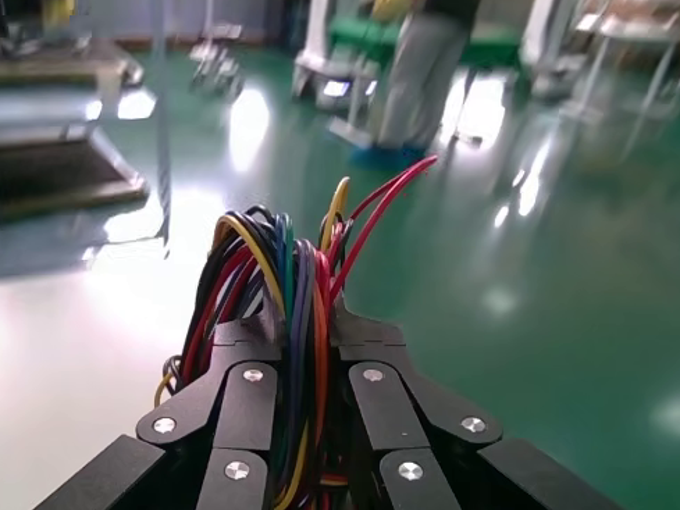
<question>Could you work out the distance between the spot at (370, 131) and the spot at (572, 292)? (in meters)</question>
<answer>1.65</answer>
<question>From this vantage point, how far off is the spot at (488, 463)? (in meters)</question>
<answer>0.09</answer>
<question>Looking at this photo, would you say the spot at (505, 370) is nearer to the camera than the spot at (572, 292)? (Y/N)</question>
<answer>Y</answer>
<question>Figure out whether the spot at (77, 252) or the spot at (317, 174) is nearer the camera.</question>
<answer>spot at (77, 252)</answer>
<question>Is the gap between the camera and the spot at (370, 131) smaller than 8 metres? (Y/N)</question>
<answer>Y</answer>
